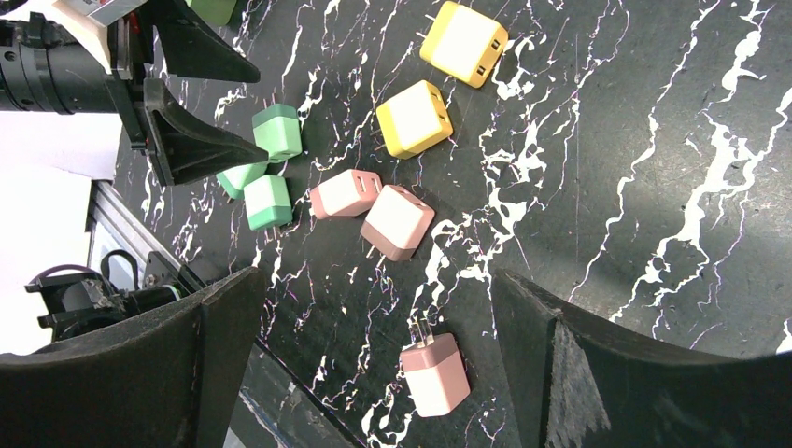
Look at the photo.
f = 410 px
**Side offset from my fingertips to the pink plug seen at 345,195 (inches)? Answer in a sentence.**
The left/right gap between the gripper fingers and the pink plug seen at 345,195 measures 1 in to the left.

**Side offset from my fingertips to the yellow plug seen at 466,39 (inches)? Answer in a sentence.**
The left/right gap between the gripper fingers and the yellow plug seen at 466,39 measures 2 in to the right.

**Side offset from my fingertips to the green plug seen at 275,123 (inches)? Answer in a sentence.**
The left/right gap between the gripper fingers and the green plug seen at 275,123 measures 4 in to the left.

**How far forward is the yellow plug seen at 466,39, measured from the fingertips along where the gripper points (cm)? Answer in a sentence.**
The gripper's remaining advance to be level with the yellow plug seen at 466,39 is 18 cm.

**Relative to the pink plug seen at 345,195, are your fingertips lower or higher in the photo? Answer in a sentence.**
In the photo, the fingertips appear lower than the pink plug seen at 345,195.

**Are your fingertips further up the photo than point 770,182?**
No.

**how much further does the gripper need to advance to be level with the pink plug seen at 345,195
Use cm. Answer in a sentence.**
The pink plug seen at 345,195 lies ahead of the gripper tips, along the gripper axis, by 13 cm.

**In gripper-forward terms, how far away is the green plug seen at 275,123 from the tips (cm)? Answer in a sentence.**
In the gripper's forward direction, the gap from the tips to the green plug seen at 275,123 measures 23 cm.

